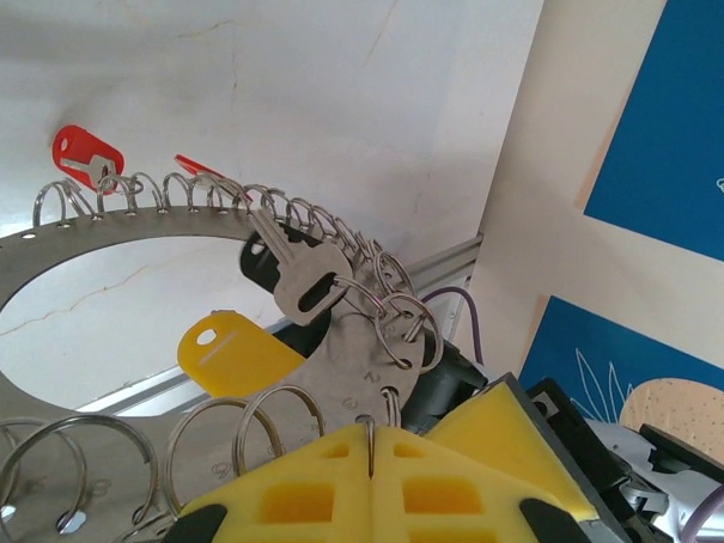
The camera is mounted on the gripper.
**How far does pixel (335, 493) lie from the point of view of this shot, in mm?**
roughly 68 millimeters

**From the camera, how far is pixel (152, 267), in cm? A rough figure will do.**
roughly 29 centimeters

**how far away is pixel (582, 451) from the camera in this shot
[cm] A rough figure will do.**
roughly 15 centimeters

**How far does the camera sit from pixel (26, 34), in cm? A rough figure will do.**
roughly 20 centimeters

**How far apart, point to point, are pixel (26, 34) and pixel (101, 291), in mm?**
roughly 135 millimeters

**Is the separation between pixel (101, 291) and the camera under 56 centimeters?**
yes

